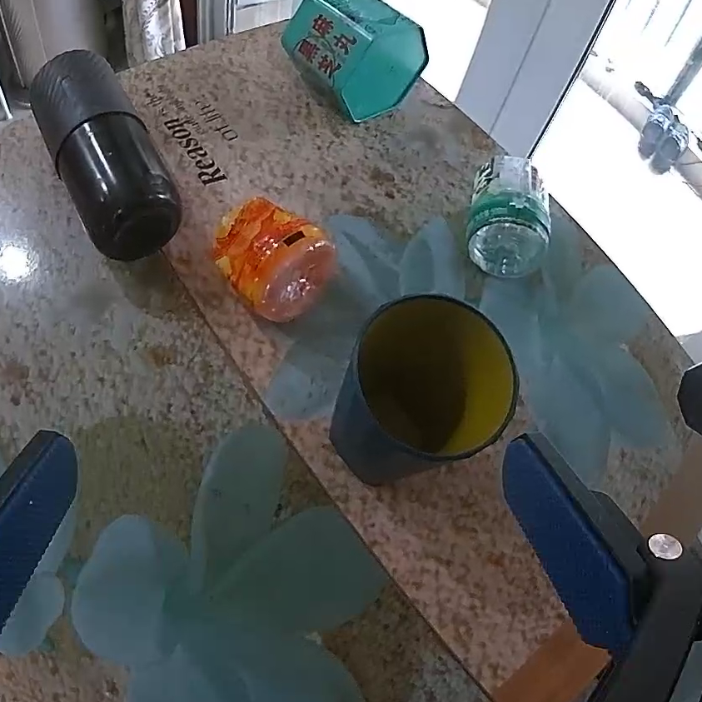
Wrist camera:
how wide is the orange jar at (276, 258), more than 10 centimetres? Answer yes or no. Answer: no
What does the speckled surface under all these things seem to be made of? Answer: Stone, or something patterned like it
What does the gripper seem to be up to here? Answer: It seems to be reaching toward the open cup, perhaps to pick it up.
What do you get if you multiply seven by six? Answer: Forty-two
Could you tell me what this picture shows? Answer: An open gripper hovers over a speckled, flower-patterned tabletop holding a dark cup with a yellow inside, a black bottle and a few colourful containers, with bright light coming in from outside.
